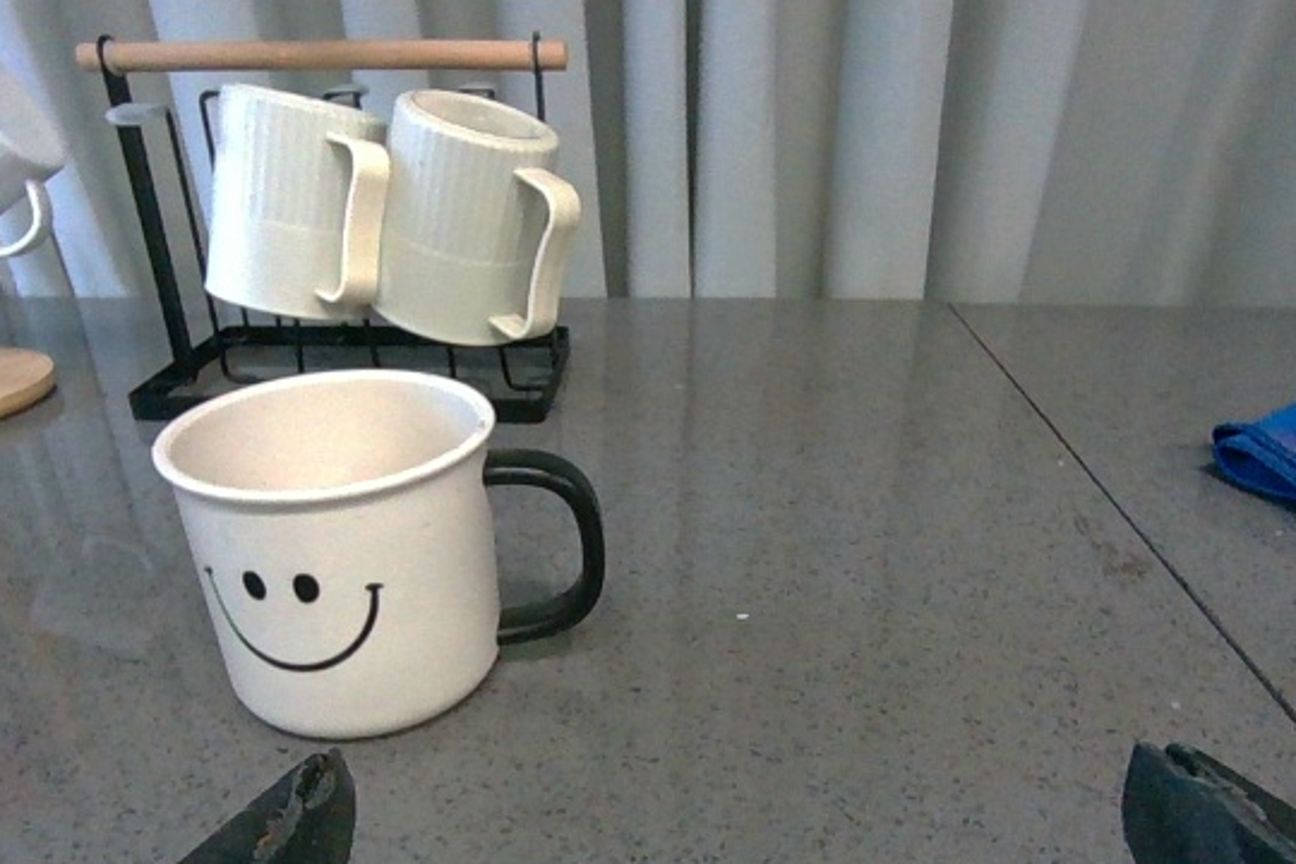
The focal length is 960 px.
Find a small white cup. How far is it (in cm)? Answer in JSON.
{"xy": [298, 195], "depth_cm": 43.6}
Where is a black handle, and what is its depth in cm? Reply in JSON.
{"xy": [512, 466], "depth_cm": 28.2}
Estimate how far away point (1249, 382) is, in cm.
56.0
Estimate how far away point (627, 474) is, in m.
0.449
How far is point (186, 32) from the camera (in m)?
0.648
